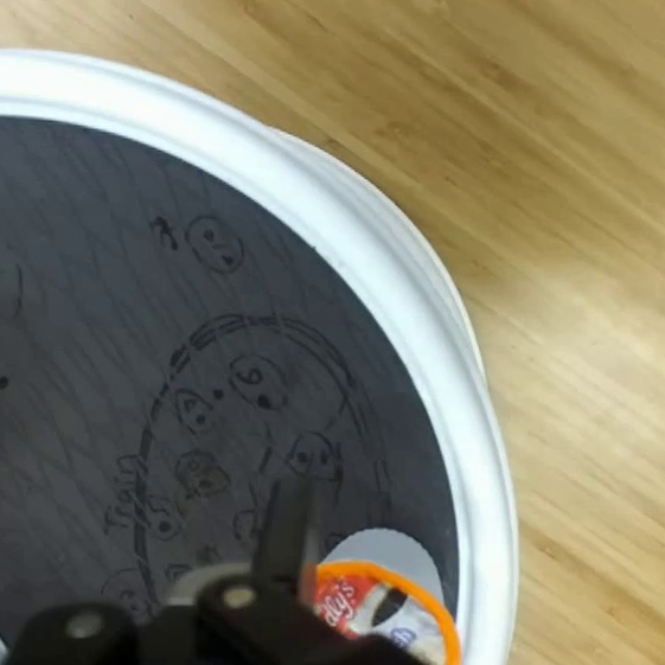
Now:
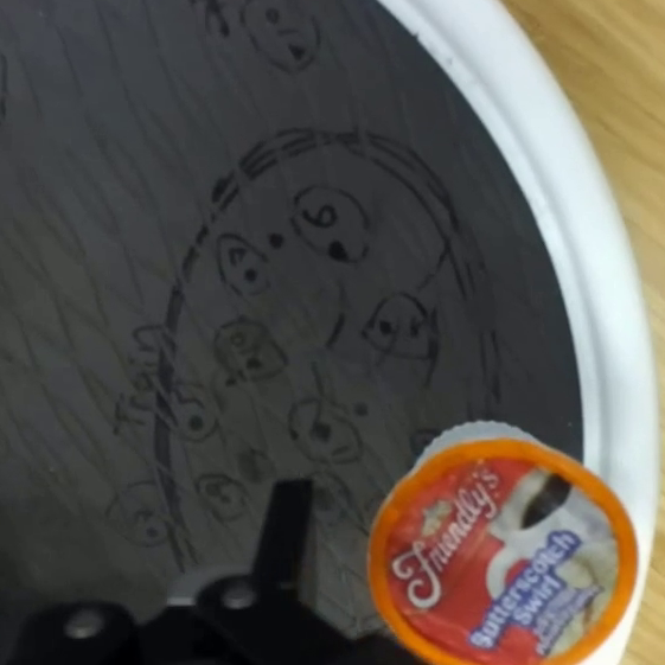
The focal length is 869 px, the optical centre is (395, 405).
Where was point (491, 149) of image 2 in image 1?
[375, 327]
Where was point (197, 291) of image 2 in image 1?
[162, 430]
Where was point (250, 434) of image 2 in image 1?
[204, 535]
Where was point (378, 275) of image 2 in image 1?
[295, 418]
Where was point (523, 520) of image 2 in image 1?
[373, 620]
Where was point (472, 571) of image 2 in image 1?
hidden
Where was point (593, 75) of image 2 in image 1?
[544, 191]
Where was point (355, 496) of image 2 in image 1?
hidden
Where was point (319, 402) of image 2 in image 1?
[255, 512]
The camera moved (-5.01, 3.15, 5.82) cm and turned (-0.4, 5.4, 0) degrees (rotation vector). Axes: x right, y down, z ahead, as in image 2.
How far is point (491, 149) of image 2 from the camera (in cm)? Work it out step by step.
Match in image 1: (375, 327)
Lens distortion: small
Without the rotation = (375, 327) rotated by (0.4, -5.4, 0) degrees = (293, 320)
Shift in x = 293 - 491 = -198 px
Pixels from centre = 293 - 395 = -102 px
Depth = (focal length * move right - pixels from centre * move ahead) / shift = (869 * (-5.01) - (-102) * 5.82) / (-198) = (-4353.69 - (-593.64)) / (-198) = -3760.05 / (-198) = 19.0 cm
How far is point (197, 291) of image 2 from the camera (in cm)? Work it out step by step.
Match in image 1: (162, 430)
Lens distortion: small
Without the rotation = (162, 430) rotated by (0.4, -5.4, 0) degrees = (72, 425)
Shift in y = 425 - 291 = 134 px
Pixels from centre = 425 - 405 = 20 px
Depth = (focal length * move down - pixels from centre * move ahead) / shift = (869 * 3.15 - 20 * 5.82) / 134 = (2737.35 - 116.4) / 134 = 2620.95 / 134 = 19.6 cm
